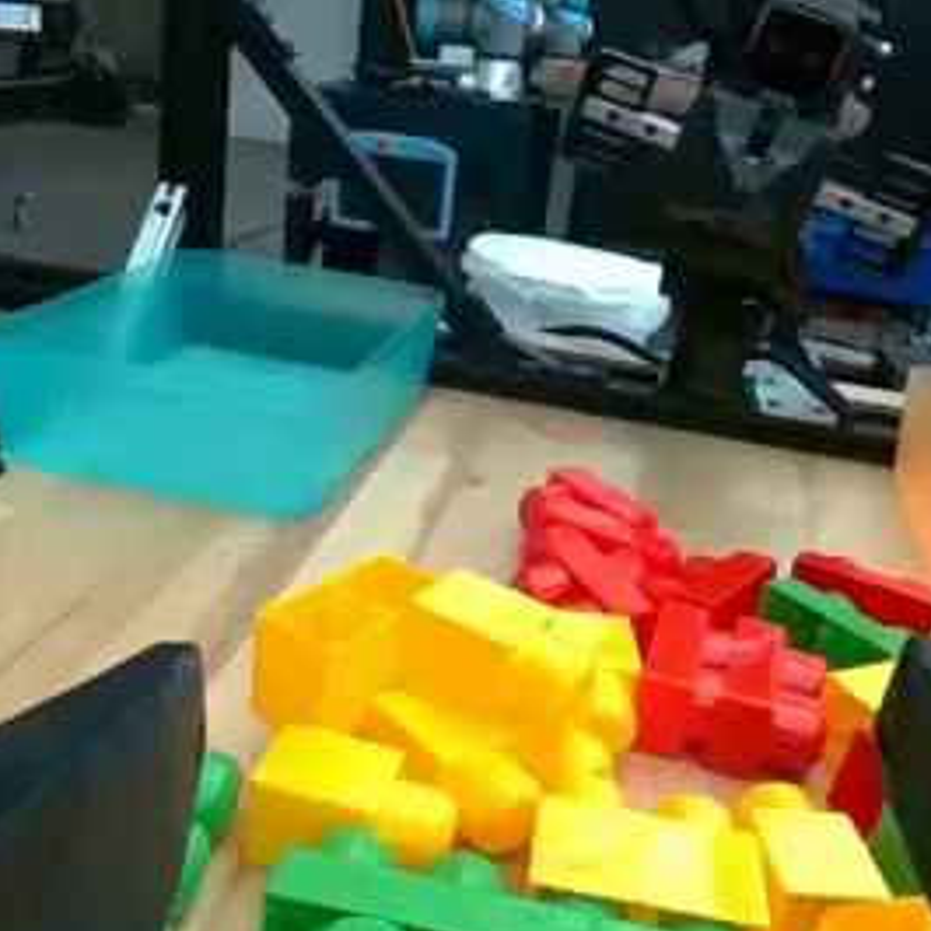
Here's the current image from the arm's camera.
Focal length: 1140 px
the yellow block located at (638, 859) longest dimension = 62 mm
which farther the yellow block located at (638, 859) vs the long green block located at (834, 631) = The long green block
